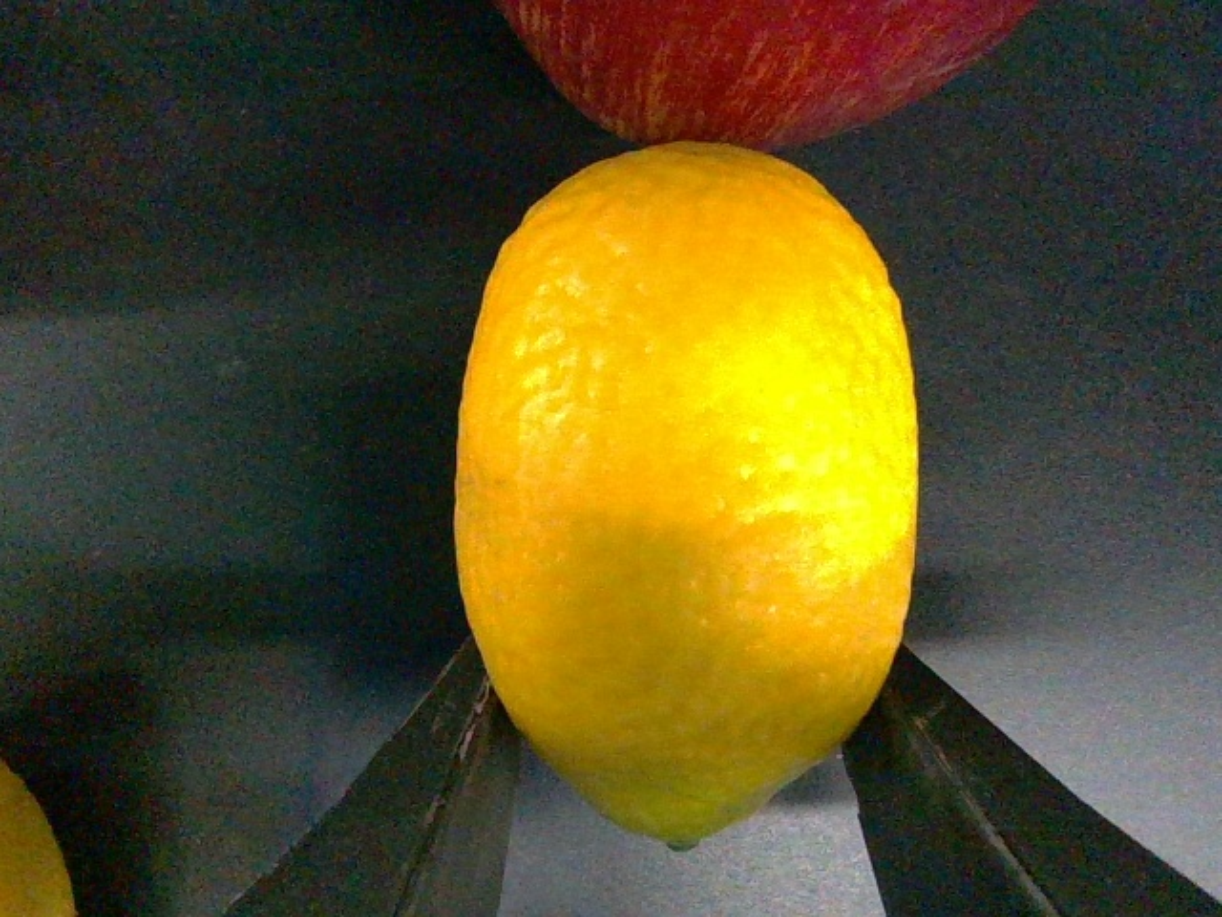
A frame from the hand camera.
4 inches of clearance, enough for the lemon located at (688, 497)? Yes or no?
Yes

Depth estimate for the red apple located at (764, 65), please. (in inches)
The camera is 2.6 inches from the red apple located at (764, 65).

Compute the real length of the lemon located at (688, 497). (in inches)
around 2.8 inches

